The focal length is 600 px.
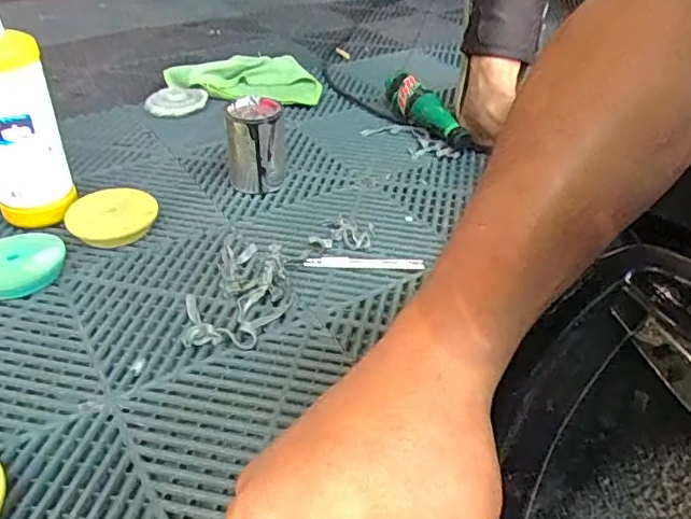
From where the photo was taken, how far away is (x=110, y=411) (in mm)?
501

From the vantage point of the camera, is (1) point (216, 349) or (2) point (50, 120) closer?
(1) point (216, 349)

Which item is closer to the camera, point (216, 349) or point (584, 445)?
point (584, 445)

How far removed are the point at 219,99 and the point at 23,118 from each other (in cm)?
37.8

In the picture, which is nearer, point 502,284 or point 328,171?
point 502,284

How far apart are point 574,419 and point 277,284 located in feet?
1.263

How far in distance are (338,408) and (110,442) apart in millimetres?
356

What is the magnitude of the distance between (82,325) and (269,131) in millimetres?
306

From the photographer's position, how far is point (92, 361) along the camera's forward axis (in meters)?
0.546

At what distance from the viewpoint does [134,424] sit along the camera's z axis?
0.491 m

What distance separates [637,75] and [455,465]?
0.564 feet

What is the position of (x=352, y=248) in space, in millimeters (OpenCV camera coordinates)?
(8, -13, 681)

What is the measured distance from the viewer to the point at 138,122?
2.977 feet

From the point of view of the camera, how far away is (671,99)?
241 millimetres

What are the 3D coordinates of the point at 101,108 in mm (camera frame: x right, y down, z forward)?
(-392, -243, 968)

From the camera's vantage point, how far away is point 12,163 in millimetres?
648

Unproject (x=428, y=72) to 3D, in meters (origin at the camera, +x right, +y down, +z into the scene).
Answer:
(0.154, -0.345, 1.114)

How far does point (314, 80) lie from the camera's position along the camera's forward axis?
1021mm

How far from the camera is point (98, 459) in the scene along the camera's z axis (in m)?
0.468

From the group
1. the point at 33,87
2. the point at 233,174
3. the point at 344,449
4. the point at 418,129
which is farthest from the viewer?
the point at 418,129

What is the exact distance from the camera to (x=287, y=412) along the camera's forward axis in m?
0.502

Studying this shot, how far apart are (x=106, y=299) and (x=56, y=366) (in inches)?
3.59

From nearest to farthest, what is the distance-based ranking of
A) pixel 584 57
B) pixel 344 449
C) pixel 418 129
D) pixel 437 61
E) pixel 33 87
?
1. pixel 344 449
2. pixel 584 57
3. pixel 33 87
4. pixel 418 129
5. pixel 437 61
